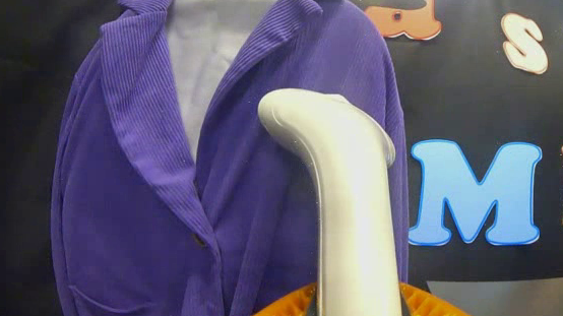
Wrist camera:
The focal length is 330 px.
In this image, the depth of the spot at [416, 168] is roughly 75 cm.
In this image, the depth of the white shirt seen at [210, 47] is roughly 31 cm.
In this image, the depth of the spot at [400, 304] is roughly 11 cm.
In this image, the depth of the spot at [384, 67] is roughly 28 cm.
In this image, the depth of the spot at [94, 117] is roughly 30 cm.
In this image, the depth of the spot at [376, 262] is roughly 11 cm.
